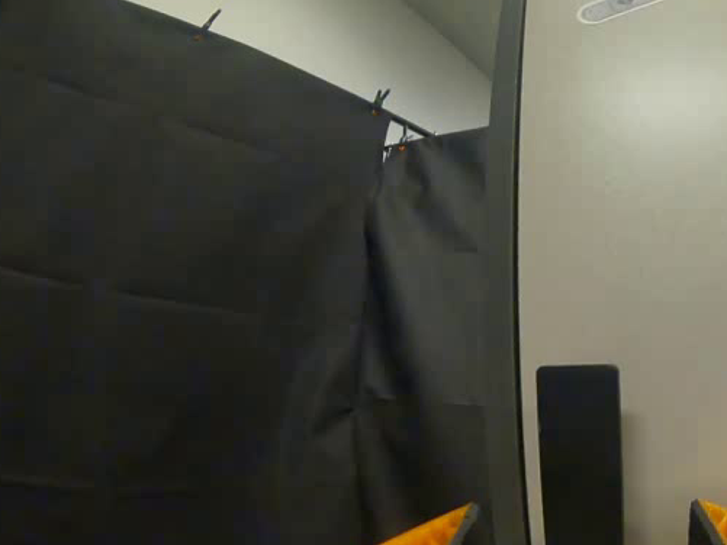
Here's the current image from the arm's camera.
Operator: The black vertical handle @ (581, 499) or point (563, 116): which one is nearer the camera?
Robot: the black vertical handle @ (581, 499)
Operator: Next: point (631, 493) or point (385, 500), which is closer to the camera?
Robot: point (631, 493)
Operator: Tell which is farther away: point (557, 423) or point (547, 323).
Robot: point (547, 323)
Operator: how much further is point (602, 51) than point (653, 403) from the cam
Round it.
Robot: 5 cm
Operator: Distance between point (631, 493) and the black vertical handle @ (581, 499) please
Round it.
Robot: 3 cm
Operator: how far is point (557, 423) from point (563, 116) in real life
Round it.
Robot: 17 cm
